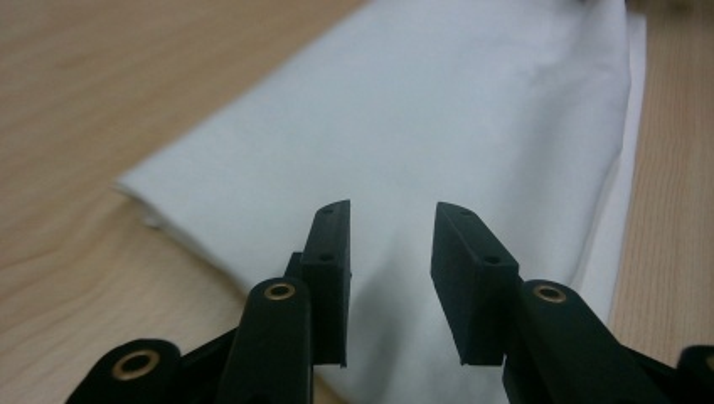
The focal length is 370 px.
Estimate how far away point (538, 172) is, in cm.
18.7
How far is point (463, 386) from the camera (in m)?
0.114
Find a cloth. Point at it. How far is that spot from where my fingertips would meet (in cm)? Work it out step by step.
Where the fingertips would meet: pixel (388, 226), depth ≈ 11.4 cm
Cloth: pixel (438, 127), depth ≈ 19.9 cm
Ahead = object depth - fingertip depth = 19.9 - 11.4 = 8.5 cm
Right of the fingertips ≈ 3.5 cm
Down from the fingertips ≈ -4.9 cm
Total distance = √(ahead² + right² + down²) = √(8.5² + 3.5² + (-4.9)²) = 10.4 cm
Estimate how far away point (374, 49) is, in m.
0.241
